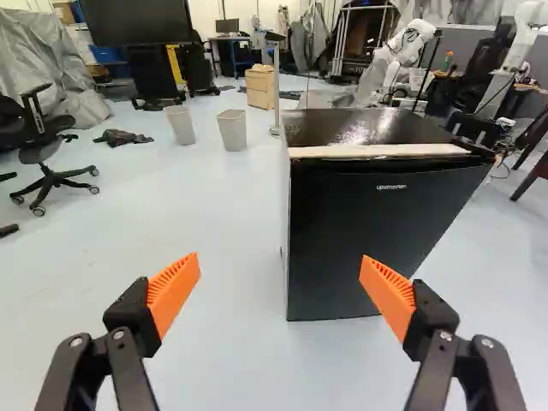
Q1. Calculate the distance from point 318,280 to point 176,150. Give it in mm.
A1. 2323 mm

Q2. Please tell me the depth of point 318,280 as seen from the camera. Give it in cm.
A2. 72.4 cm

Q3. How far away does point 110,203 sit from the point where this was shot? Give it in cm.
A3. 160.5 cm

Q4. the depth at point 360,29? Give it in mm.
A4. 3982 mm

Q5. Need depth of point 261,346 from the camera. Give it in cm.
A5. 83.8 cm

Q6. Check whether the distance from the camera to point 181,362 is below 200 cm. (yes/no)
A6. Yes

